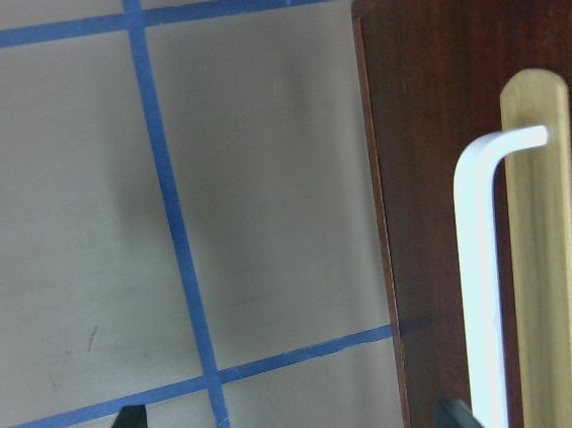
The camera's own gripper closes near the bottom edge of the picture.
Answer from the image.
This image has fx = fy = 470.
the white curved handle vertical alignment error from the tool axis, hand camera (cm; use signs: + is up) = +8.6
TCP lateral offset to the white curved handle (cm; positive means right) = +6.9
